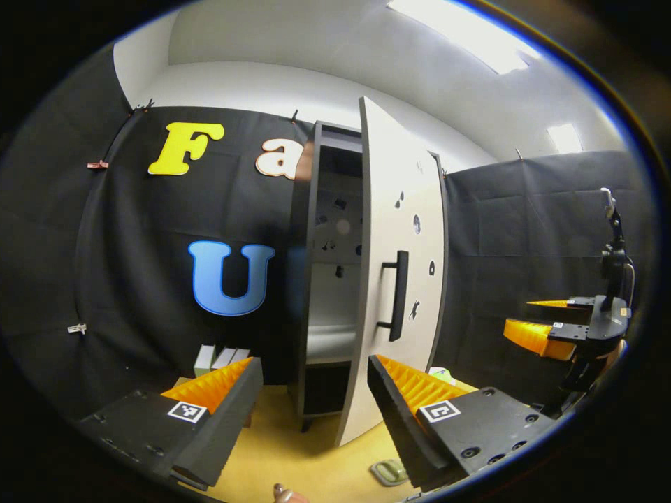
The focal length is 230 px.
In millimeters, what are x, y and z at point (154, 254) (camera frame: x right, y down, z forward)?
(-606, 10, 570)

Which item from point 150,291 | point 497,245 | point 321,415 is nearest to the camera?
point 321,415

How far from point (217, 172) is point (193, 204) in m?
0.164

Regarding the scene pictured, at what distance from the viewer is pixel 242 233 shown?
736 millimetres

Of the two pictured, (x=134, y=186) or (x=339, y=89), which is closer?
(x=134, y=186)

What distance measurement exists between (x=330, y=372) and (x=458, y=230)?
37.20 inches

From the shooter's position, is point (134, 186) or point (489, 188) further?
point (489, 188)

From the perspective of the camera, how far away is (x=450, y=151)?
1.429 m

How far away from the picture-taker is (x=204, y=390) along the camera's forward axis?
78 mm

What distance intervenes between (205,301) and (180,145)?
671mm

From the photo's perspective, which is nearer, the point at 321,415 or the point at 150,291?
the point at 321,415

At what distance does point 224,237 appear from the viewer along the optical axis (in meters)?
0.703

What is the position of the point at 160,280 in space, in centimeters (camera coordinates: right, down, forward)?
(-58.8, 11.1, 58.0)

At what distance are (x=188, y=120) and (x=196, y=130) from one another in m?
0.084

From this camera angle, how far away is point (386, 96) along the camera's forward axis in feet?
4.017

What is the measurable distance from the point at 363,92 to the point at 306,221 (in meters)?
1.358

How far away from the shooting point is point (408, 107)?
4.275 ft

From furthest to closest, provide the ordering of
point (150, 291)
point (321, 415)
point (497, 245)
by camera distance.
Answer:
1. point (497, 245)
2. point (150, 291)
3. point (321, 415)

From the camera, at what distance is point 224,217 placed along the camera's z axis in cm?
70.3

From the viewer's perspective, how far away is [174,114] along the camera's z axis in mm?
566

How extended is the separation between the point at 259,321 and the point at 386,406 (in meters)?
0.759

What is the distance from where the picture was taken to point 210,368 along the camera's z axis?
1.264ft

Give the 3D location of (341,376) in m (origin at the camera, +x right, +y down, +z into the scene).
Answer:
(0.031, 0.479, 0.645)
